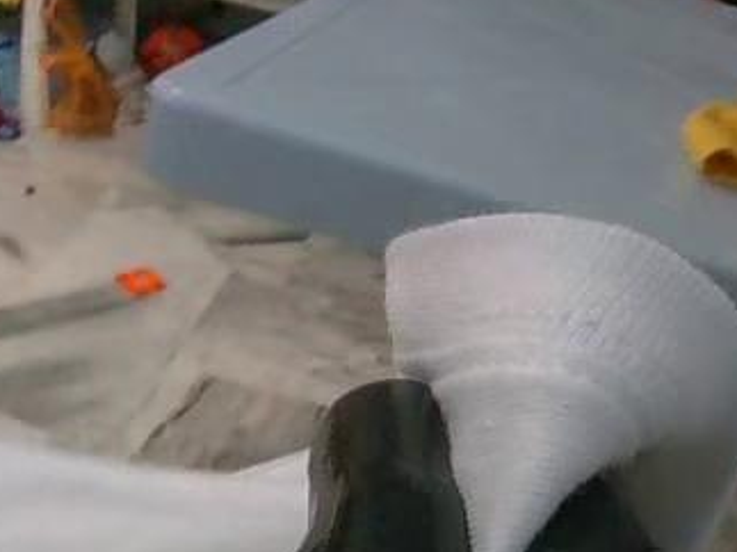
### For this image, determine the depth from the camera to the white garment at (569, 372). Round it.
About 8 cm.

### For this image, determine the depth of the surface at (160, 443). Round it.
About 129 cm.

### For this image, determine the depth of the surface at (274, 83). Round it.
About 44 cm.

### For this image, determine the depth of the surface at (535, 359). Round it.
About 8 cm.

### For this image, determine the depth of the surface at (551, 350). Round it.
About 8 cm.

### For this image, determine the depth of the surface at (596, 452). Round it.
About 7 cm.

